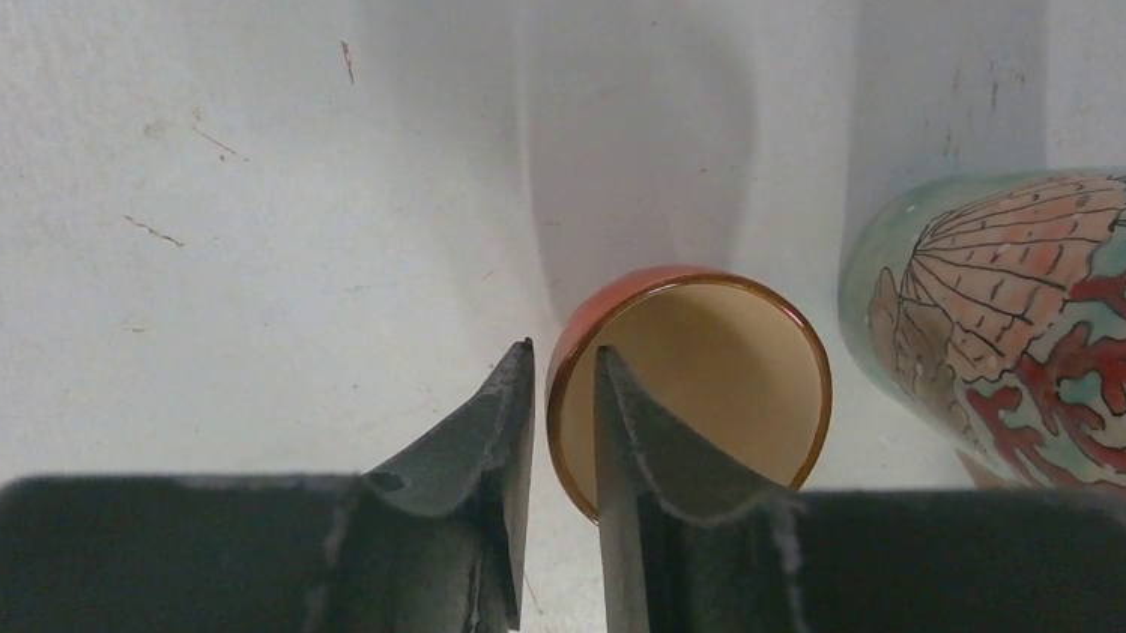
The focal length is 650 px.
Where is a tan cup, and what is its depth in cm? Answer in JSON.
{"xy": [717, 345], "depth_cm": 15.2}
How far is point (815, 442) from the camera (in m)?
0.149
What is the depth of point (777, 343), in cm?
14.7
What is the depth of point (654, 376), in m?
0.154
